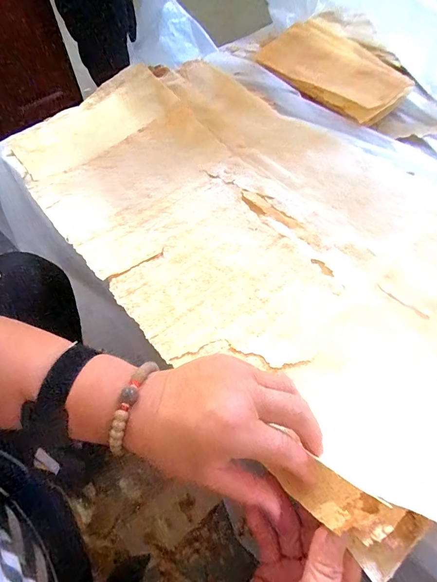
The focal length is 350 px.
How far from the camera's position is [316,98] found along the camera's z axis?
58.4 centimetres

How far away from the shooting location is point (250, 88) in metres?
0.601

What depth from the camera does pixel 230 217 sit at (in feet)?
1.486

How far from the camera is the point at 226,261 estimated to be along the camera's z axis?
1.358 ft

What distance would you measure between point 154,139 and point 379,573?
55.4 cm

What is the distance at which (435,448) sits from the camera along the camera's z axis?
0.281 meters

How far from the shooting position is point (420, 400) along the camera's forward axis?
1.017 feet

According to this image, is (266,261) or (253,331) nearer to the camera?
(253,331)

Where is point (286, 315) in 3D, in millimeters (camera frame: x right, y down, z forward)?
(74, 26, 376)

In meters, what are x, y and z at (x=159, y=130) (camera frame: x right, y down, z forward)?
(-0.090, -0.248, 0.537)

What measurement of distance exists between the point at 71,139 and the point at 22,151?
0.253 feet

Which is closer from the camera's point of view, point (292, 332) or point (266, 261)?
point (292, 332)

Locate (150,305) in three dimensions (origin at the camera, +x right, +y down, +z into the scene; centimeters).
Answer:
(-7.6, 1.7, 38.8)

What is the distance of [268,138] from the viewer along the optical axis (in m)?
0.536

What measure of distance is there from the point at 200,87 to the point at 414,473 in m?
0.605

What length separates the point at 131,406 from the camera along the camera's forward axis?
251 mm

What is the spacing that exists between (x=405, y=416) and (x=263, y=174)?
34.9cm

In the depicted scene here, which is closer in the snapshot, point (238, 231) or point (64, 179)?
point (238, 231)

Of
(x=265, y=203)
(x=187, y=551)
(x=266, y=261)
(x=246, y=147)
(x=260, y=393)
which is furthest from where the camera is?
(x=187, y=551)

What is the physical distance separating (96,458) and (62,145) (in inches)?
23.99

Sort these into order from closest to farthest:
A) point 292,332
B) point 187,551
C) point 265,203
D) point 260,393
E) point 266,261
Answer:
point 260,393 < point 292,332 < point 266,261 < point 265,203 < point 187,551

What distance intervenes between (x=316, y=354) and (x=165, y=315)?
0.162m

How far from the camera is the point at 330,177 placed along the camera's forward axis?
0.482m
